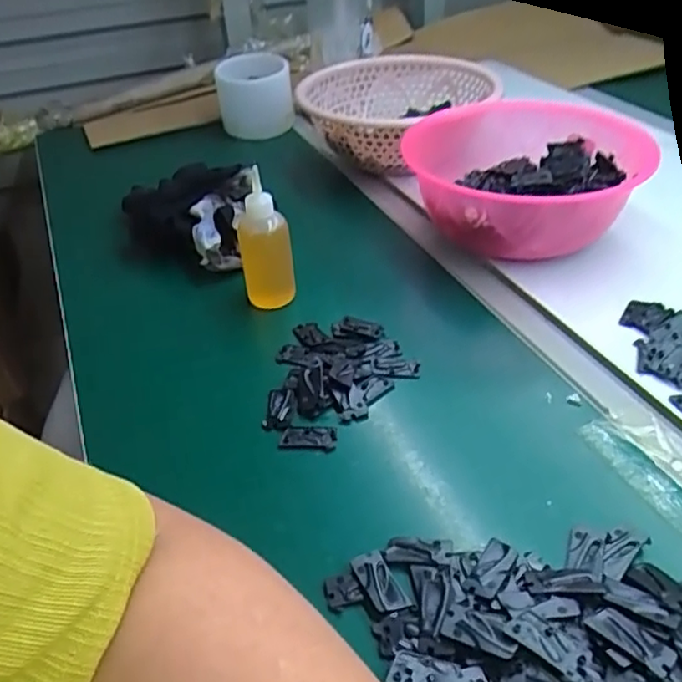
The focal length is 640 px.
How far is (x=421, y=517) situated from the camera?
346 mm

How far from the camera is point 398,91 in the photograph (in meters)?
0.705

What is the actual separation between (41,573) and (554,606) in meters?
0.218

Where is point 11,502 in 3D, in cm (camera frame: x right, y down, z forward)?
(-9.9, 4.9, 19.4)

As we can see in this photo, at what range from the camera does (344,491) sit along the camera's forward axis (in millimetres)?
362

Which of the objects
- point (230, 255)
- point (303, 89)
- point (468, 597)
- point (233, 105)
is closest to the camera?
point (468, 597)

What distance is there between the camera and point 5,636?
186mm

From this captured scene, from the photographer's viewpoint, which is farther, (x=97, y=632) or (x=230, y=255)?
(x=230, y=255)

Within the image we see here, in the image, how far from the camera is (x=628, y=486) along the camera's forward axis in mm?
353

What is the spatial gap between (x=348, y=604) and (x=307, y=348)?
19.1 centimetres

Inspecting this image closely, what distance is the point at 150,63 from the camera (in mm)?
982

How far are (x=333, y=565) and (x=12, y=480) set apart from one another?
172 mm

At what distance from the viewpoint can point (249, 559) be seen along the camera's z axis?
10.07 inches

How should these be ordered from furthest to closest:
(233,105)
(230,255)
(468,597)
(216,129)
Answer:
1. (216,129)
2. (233,105)
3. (230,255)
4. (468,597)

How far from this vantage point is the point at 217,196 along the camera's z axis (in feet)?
1.846

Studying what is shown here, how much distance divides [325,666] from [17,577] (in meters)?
0.105

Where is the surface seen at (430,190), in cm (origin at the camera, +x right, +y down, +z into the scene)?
(6.7, -11.3, 48.5)

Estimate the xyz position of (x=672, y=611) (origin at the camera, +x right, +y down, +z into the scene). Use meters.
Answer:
(0.147, 0.120, 0.285)

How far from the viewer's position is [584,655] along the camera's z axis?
27.6 cm

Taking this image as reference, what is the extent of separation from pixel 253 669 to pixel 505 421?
0.783ft

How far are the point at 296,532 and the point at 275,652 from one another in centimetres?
12.5

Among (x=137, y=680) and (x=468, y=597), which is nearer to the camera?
(x=137, y=680)

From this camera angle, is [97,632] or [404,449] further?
[404,449]
